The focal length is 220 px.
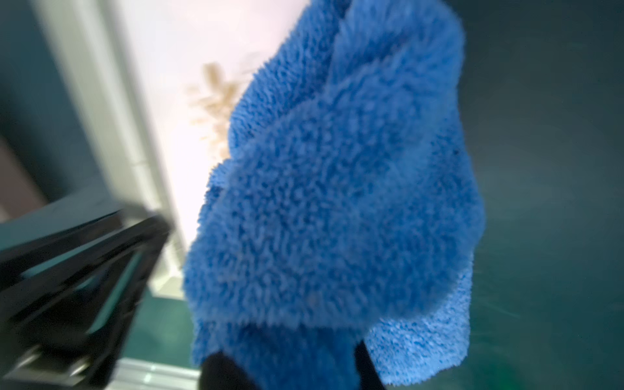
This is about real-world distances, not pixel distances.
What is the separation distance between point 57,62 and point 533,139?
25.3 centimetres

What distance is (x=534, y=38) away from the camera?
9.0 cm

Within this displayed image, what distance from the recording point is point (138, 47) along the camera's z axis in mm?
109

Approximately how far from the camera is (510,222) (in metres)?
0.121

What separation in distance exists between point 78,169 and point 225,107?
121mm

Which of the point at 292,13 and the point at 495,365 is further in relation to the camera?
the point at 495,365

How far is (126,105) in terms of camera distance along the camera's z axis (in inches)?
4.64

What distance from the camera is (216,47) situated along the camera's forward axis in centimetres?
10.4

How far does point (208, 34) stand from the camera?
4.03 inches

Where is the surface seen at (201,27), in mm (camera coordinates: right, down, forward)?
(-50, -72, 102)

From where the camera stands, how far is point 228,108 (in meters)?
0.114

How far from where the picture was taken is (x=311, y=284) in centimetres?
5.3

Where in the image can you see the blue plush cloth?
[337, 202]

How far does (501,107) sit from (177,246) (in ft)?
0.670

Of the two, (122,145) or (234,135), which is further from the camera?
(122,145)

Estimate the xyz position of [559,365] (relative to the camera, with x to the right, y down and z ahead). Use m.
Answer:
(0.177, 0.113, 0.154)

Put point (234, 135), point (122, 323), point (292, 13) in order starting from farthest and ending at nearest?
point (122, 323) → point (292, 13) → point (234, 135)

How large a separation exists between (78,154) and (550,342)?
0.336 metres
